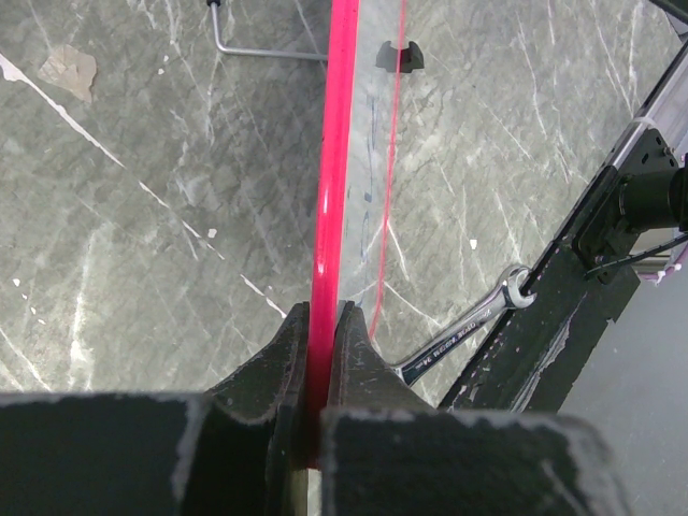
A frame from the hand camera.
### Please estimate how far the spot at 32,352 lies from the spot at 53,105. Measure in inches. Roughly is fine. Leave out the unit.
6

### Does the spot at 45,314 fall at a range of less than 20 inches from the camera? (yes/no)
Yes

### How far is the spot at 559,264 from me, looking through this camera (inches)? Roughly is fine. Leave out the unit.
19

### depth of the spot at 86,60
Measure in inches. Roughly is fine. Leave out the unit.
12

